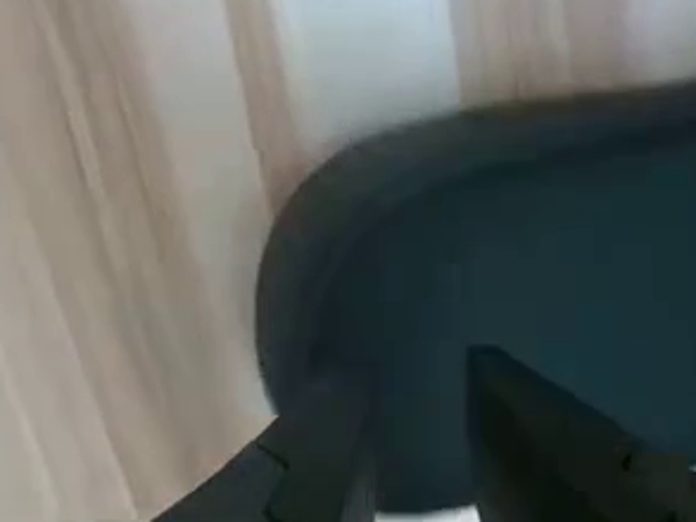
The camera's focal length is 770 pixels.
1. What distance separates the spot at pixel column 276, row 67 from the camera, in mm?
142mm
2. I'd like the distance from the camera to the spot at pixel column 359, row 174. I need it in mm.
145mm
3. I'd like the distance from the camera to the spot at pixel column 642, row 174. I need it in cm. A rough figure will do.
15cm
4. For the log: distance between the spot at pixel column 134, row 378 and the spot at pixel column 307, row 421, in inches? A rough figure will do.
3in
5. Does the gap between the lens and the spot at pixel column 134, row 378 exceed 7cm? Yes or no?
yes
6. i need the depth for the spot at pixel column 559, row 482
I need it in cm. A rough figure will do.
7cm
